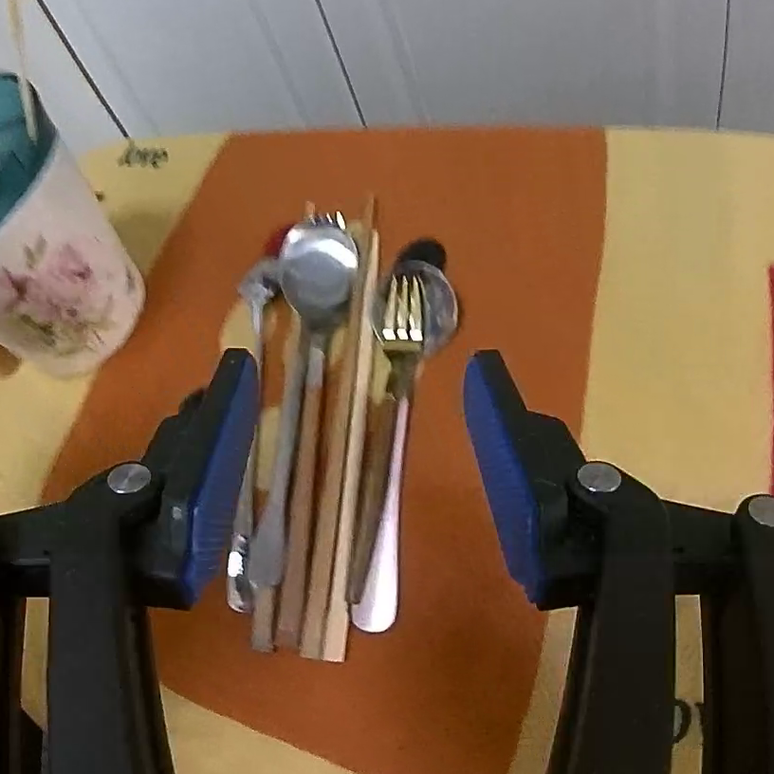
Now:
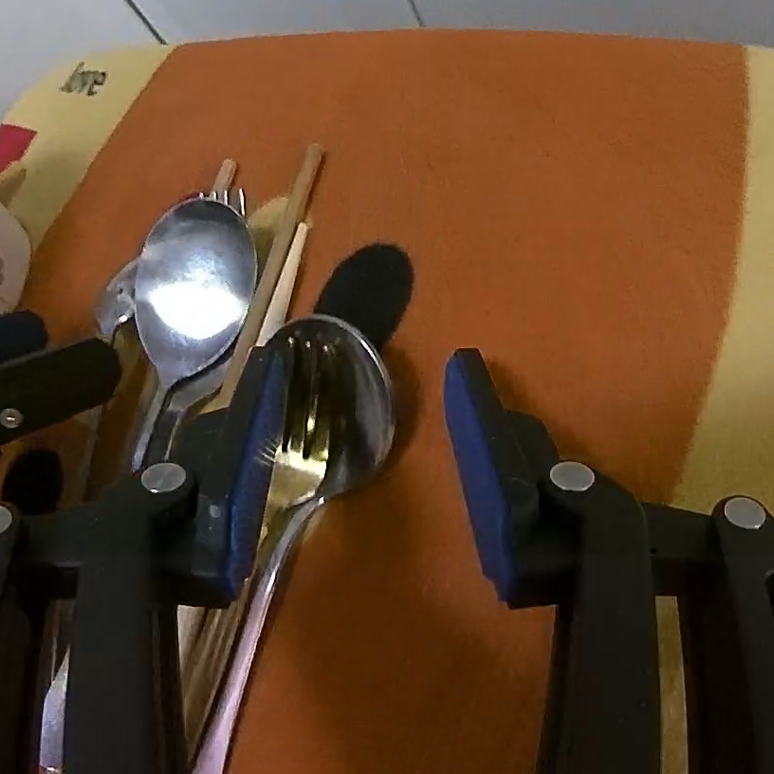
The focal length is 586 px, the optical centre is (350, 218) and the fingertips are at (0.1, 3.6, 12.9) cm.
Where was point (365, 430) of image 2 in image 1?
[442, 316]
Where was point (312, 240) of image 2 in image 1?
[382, 239]
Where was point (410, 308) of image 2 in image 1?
[447, 265]
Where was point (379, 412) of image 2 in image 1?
[447, 305]
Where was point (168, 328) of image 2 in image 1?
[310, 293]
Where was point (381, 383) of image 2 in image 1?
[447, 290]
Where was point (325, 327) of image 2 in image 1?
[409, 267]
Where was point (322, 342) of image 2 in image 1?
[410, 275]
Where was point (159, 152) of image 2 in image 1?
[235, 206]
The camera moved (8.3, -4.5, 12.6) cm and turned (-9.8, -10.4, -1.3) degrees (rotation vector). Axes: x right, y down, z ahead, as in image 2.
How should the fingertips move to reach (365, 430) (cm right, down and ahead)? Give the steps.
In image 1: (442, 316)
Lens distortion: small
Corrected for the turn = (442, 316) rotated by (9.8, 10.4, 1.3) degrees = (552, 220)
Shift in y = 220 − 430 = -210 px
Pixels from centre = 220 − 218 = 2 px
Depth = (focal length × move down − pixels from centre × move ahead) / shift = (586 × (-4.5) − 2 × 12.6) / (-210) = (-2637 − 25.2) / (-210) = -2662.2 / (-210) = 12.7 cm
Right of the camera ≈ 0.3 cm
Down from the camera ≈ 4.8 cm
Offset = (right, down, depth) − fingertips = (0.3, 4.8, 12.7) − (0.1, 3.6, 12.9) = (0.2, 1.2, -0.2) cm
Between the fingers? maybe
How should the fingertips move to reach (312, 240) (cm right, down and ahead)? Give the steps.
In image 1: (382, 239)
Lens distortion: small
Corrected for the turn = (382, 239) rotated by (9.8, 10.4, 1.3) degrees = (493, 139)
Shift in x = 493 − 312 = 181 px
Pixels from centre = 493 − 350 = 143 px
Depth = (focal length × move right − pixels from centre × move ahead) / shift = (586 × 8.3 − 143 × 12.6) / 181 = (4863.8 − 1801.8) / 181 = 3062 / 181 = 16.9 cm
Right of the camera = (x − centre x) × depth / focal length = (312 − 350) × 16.9 / 586 = -1.1 cm
Down from the camera = (y − centre y) × depth / focal length = (240 − 218) × 16.9 / 586 = 0.6 cm
Offset = (right, down, depth) − fingertips = (-1.1, 0.6, 16.9) − (0.1, 3.6, 12.9) = (-1.2, -3.0, 4.0) cm
Between the fingers? no
